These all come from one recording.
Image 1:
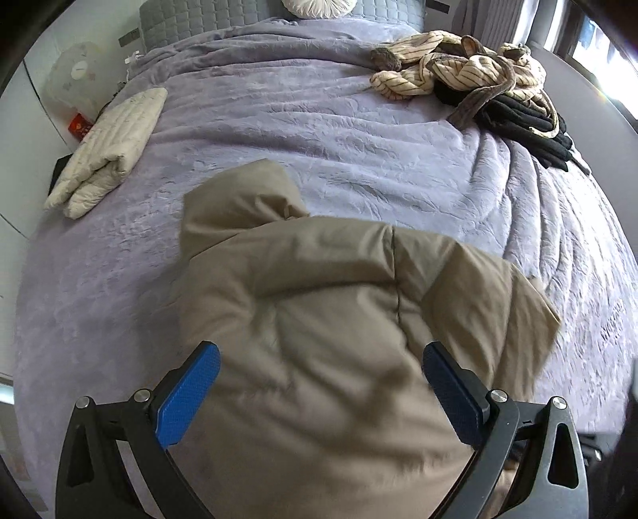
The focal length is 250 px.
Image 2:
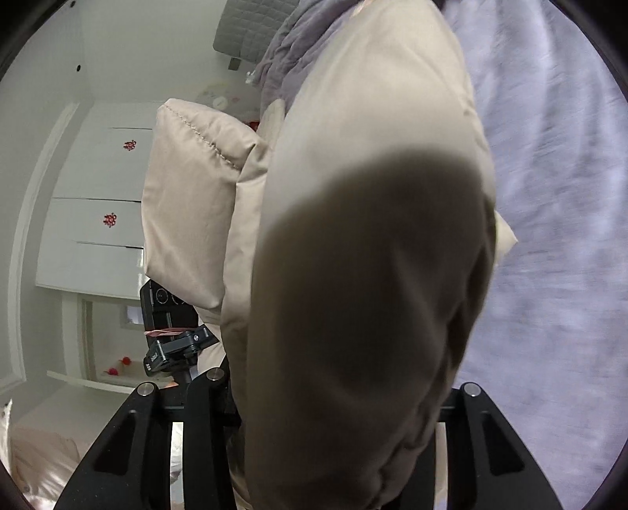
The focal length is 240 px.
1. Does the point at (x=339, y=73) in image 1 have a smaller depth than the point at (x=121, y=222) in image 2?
Yes.
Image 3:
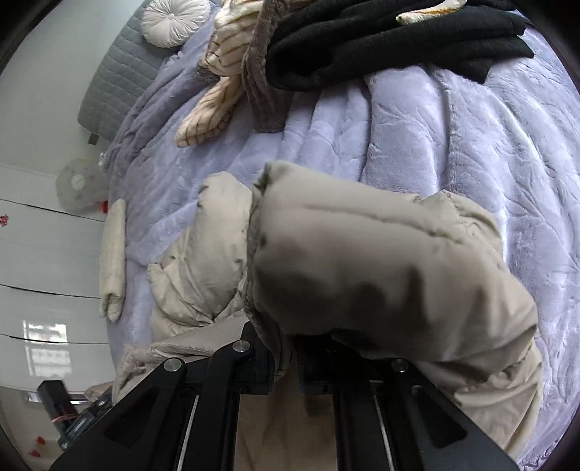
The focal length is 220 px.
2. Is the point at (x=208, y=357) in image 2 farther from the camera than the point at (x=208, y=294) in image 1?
Yes.
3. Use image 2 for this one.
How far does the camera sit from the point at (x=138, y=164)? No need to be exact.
Around 156 cm.
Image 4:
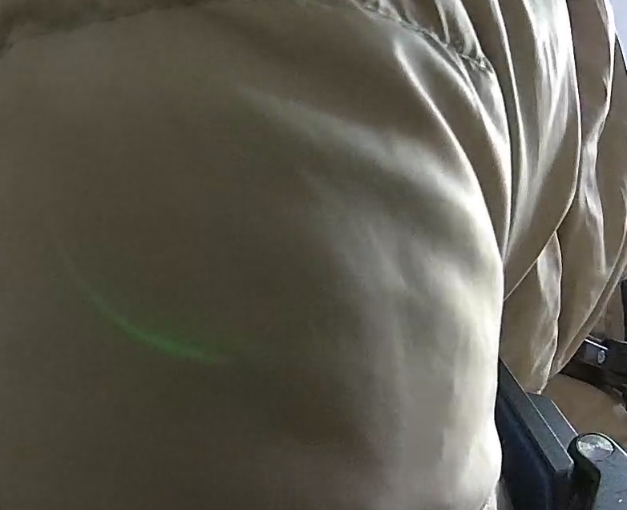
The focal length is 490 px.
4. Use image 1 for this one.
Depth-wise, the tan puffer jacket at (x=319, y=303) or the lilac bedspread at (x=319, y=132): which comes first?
The tan puffer jacket.
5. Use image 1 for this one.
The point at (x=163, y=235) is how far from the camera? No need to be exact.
Around 30 cm.
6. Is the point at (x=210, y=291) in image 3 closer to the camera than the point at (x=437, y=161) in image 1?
Yes.
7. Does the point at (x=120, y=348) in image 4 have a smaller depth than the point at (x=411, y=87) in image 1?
Yes.
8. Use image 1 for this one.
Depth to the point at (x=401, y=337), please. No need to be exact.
Around 13 cm.
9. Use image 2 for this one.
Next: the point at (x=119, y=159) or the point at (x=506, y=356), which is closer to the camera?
The point at (x=506, y=356).
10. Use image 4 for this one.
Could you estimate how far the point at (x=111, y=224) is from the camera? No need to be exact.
Around 5 cm.
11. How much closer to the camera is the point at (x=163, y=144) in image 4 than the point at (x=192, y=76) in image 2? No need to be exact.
138 cm.
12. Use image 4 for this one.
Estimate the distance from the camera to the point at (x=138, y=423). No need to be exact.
Around 5 cm.
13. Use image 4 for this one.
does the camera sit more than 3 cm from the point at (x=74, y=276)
Yes.
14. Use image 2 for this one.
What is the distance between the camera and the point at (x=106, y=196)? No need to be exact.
Around 141 cm.
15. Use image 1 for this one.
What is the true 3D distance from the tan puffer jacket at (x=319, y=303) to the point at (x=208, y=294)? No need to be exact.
Around 7 cm.
